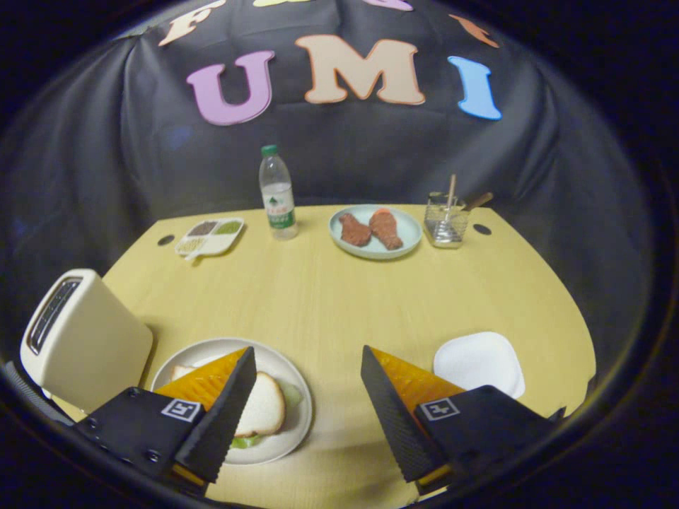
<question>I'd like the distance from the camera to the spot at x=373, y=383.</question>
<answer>11.1 cm.</answer>
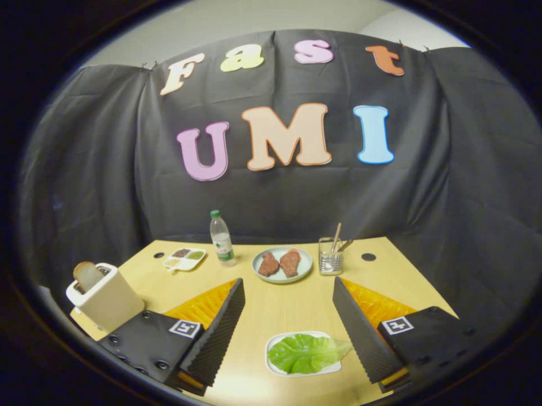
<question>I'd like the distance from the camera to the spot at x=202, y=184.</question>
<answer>86.3 cm.</answer>
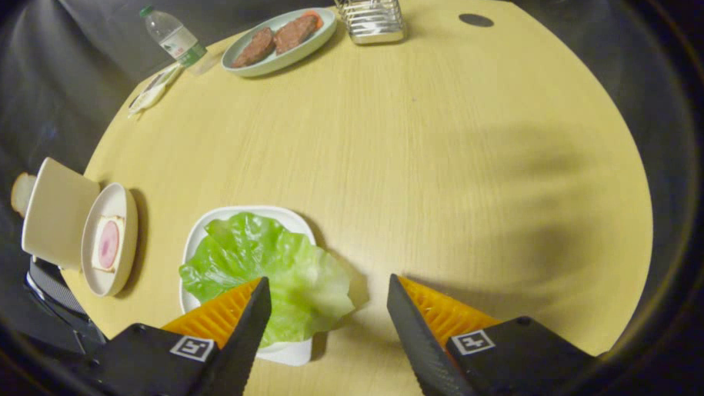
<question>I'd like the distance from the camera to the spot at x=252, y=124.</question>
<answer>27.6 cm.</answer>
